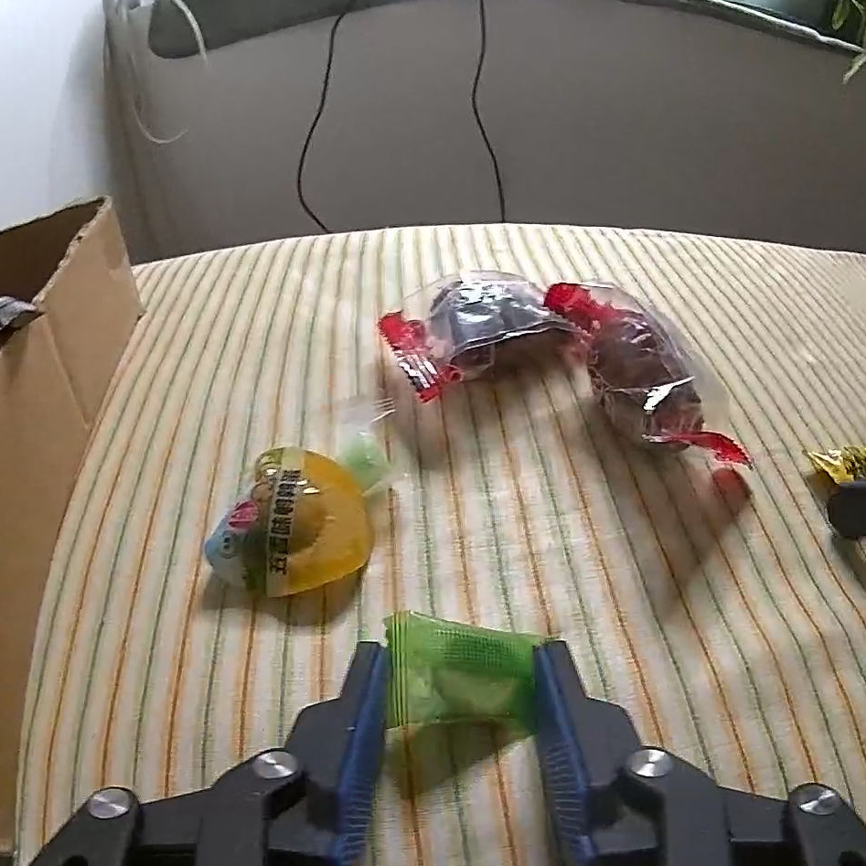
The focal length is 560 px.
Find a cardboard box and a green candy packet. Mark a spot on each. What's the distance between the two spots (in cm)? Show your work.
Cardboard box: at (8, 493), depth ~ 11.5 cm
Green candy packet: at (454, 681), depth ~ 11.4 cm
Difference across the image ~ 12.6 cm
Depth difference = 11.5 - 11.4 = 0.1 cm
Distance = sqrt(difference across the image**2 + depth difference**2) = sqrt(12.6**2 + 0.1**2) = 12.6 cm
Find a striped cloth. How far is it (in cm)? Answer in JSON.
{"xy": [657, 637], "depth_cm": 13.3}
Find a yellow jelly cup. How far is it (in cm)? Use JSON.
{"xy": [301, 533], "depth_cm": 13.7}
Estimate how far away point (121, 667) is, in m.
0.12
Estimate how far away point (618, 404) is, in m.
0.16
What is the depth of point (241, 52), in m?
0.37
